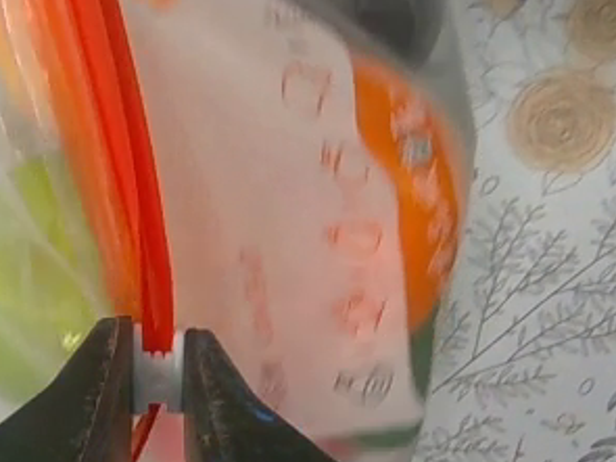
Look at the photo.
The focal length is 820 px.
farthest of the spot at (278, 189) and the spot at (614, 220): The spot at (614, 220).
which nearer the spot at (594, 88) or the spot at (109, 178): The spot at (109, 178).
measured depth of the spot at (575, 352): 35 cm.
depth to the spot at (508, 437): 36 cm.
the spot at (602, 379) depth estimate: 35 cm.
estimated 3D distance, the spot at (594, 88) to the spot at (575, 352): 10 cm.
